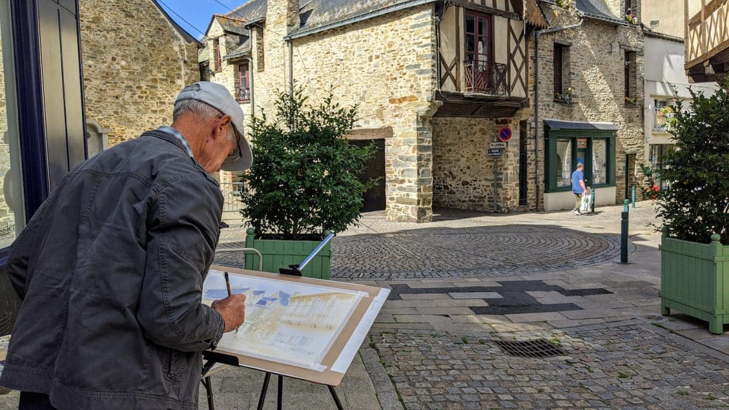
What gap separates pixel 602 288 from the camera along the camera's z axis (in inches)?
275

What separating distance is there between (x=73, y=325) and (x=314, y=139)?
3984 mm

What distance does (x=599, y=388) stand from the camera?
3.84 meters

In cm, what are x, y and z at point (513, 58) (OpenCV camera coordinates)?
(438, -431, 1605)

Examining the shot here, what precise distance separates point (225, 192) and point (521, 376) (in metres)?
17.4

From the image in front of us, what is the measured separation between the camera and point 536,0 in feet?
56.3

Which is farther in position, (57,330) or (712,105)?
(712,105)

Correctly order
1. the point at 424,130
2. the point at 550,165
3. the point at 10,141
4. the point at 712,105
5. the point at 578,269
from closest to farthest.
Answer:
1. the point at 10,141
2. the point at 712,105
3. the point at 578,269
4. the point at 424,130
5. the point at 550,165

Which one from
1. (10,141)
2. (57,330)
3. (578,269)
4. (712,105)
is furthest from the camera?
(578,269)

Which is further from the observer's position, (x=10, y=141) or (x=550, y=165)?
(x=550, y=165)

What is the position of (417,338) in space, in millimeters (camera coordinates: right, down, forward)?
(471, 1192, 4879)

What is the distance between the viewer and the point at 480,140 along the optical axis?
17.2 metres

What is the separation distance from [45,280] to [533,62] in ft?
57.1

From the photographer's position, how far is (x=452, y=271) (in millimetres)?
8000

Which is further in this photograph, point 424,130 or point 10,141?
point 424,130

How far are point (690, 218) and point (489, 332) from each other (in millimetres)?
2248

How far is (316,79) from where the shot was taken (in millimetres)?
17391

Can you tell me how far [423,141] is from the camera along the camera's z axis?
47.4ft

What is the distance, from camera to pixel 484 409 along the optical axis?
11.3 ft

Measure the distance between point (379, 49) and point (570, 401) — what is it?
510 inches

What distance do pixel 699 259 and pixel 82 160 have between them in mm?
5724

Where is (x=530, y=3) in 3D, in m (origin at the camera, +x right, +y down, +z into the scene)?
(4.95, -6.00, 16.22)

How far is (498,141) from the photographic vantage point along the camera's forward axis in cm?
1677
